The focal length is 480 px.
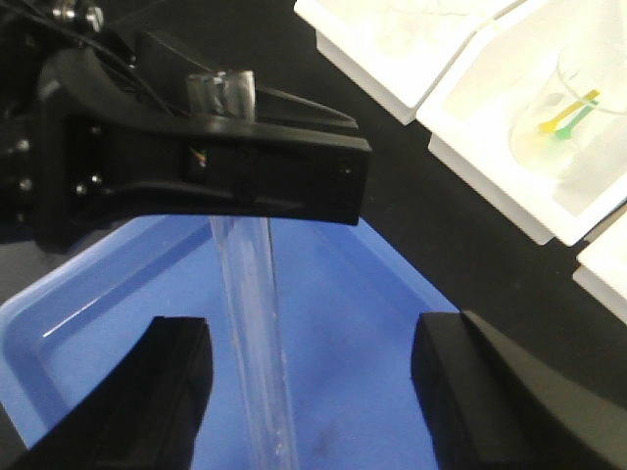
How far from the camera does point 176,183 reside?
114 millimetres

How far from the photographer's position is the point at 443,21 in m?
0.508

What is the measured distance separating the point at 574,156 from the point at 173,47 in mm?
342

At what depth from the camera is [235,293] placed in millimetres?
168

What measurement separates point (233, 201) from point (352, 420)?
0.918 ft

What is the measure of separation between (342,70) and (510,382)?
42.9cm

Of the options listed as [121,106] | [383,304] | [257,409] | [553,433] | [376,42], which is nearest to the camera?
[553,433]

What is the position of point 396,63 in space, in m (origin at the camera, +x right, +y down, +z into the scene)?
(0.078, -0.144, 0.449)

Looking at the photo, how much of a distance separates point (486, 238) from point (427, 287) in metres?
0.089

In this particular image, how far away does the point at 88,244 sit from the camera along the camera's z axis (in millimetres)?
379

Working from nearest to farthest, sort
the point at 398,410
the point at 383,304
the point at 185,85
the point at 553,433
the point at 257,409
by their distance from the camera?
1. the point at 553,433
2. the point at 185,85
3. the point at 257,409
4. the point at 398,410
5. the point at 383,304

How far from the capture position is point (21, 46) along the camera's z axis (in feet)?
0.415

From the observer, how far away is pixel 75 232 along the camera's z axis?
4.77 inches

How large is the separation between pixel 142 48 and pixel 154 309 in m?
0.247

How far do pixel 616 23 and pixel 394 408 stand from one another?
391 mm

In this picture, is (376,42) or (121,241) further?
(376,42)

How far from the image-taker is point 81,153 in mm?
112

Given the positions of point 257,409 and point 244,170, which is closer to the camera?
point 244,170

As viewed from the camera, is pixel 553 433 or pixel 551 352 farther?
pixel 551 352

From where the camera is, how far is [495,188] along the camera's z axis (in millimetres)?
391

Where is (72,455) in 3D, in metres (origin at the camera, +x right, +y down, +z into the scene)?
(-0.034, 0.034, 0.070)

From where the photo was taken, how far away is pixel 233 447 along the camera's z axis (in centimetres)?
33.2

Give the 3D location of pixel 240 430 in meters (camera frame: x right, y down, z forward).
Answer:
(-0.049, 0.146, 0.338)
